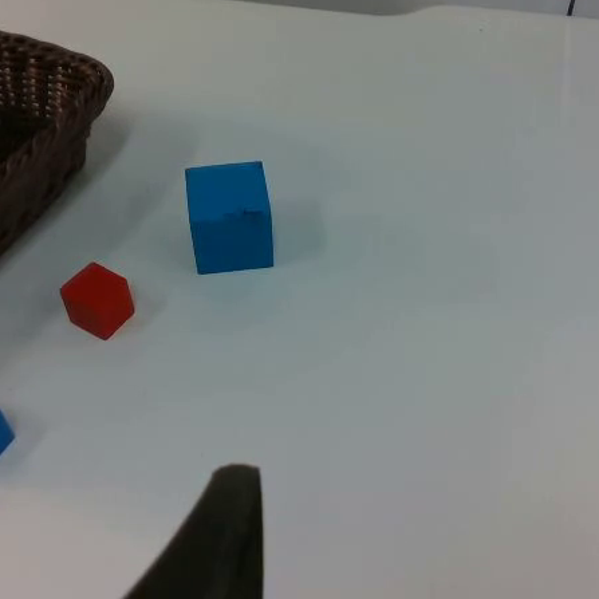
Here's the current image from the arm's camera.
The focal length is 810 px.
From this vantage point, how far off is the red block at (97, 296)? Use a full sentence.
The camera sees the red block at (97, 296) at a depth of 0.472 m.
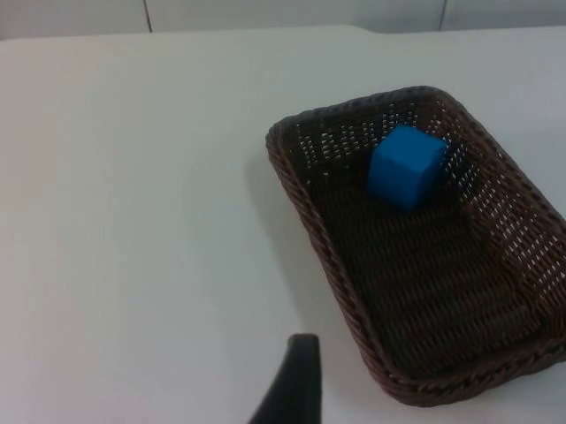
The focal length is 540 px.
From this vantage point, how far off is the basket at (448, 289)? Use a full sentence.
The camera sees the basket at (448, 289) at a depth of 0.461 m.
